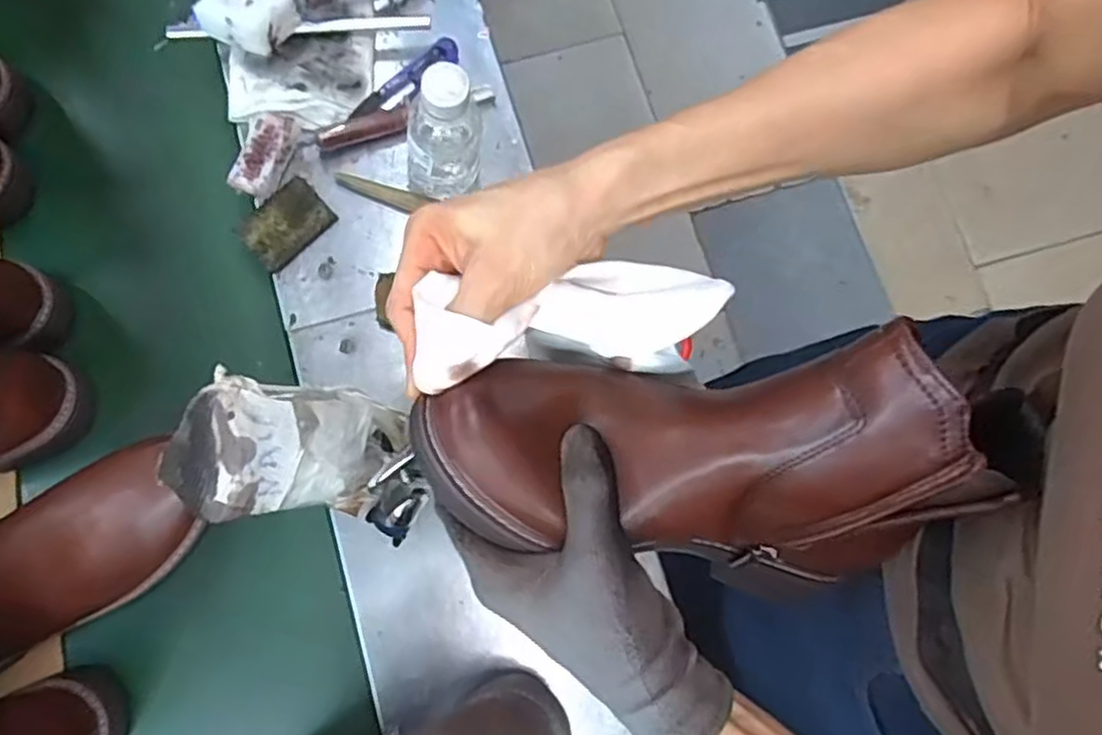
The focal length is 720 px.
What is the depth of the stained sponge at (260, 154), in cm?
57.1
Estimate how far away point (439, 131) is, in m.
0.510
